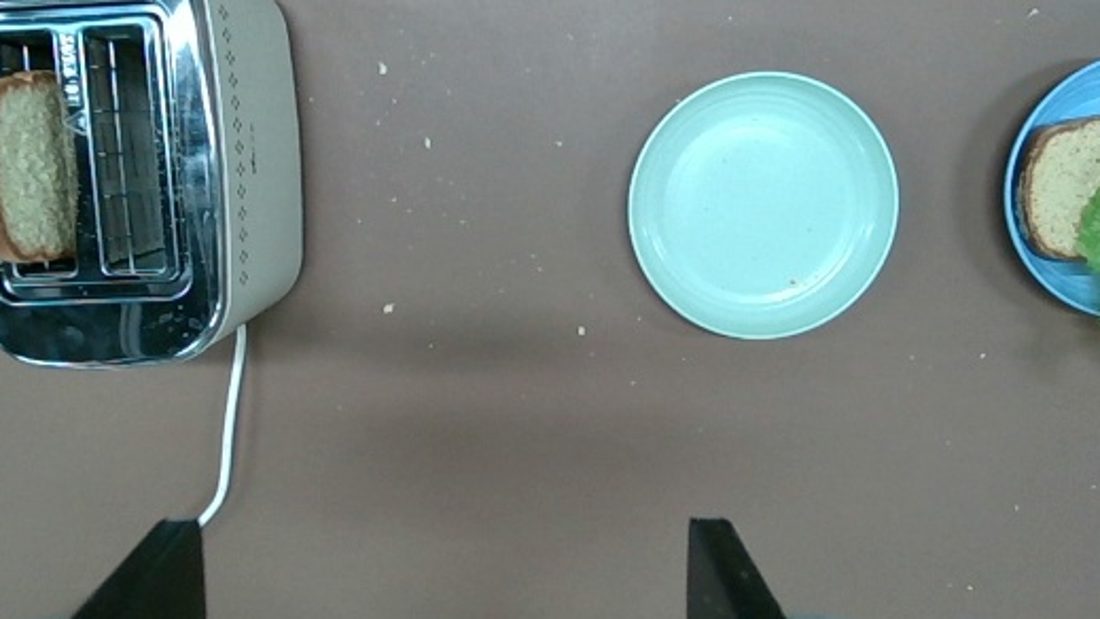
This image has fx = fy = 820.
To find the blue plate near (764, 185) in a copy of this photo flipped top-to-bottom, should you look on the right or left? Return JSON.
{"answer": "right"}
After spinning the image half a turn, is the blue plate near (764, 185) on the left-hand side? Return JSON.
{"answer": "yes"}
